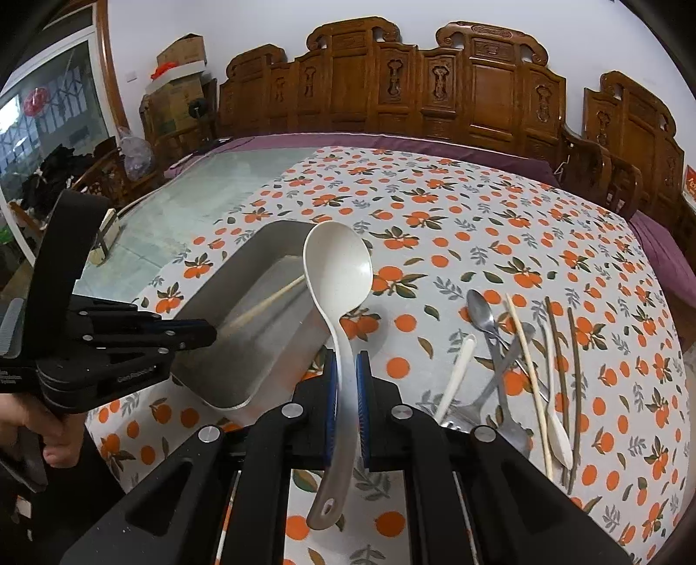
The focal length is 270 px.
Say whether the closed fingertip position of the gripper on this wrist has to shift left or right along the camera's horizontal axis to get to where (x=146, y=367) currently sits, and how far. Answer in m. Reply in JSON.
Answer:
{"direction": "left", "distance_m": 0.109}

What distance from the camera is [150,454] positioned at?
0.169 m

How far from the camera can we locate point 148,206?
0.601 meters

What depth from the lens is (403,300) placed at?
274 mm

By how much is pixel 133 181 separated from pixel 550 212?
206.4 cm

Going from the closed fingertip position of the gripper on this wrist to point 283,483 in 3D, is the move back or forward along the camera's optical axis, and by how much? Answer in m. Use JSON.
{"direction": "back", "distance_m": 0.076}

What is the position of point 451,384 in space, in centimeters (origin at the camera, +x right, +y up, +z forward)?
(8.9, -7.7, 20.6)

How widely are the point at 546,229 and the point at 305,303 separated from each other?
1.294 feet

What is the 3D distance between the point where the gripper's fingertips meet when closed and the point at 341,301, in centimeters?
4.5

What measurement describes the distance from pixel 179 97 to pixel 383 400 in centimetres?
215.8

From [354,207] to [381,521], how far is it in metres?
0.404

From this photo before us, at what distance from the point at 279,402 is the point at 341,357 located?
4.29 inches

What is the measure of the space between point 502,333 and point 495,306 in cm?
3.4

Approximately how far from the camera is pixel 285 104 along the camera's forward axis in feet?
4.174

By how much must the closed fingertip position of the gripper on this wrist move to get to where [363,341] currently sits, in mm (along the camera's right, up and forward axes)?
(14, -8, 116)

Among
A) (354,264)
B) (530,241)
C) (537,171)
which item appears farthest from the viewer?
(537,171)

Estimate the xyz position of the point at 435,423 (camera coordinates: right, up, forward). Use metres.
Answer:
(0.028, -0.041, 0.073)

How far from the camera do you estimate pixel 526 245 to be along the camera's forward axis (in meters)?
0.318

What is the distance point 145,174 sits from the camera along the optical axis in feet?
4.257

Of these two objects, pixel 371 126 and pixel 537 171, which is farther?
pixel 371 126

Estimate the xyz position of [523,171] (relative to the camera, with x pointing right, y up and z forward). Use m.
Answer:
(0.667, 0.462, 0.773)

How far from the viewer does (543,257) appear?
0.299 meters

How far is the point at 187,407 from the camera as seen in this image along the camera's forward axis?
8.13 inches

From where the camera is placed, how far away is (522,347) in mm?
216

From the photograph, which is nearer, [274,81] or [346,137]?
[346,137]

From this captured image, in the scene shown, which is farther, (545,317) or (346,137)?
(346,137)

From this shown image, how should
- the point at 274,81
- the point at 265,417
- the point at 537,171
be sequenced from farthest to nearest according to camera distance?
the point at 274,81
the point at 537,171
the point at 265,417
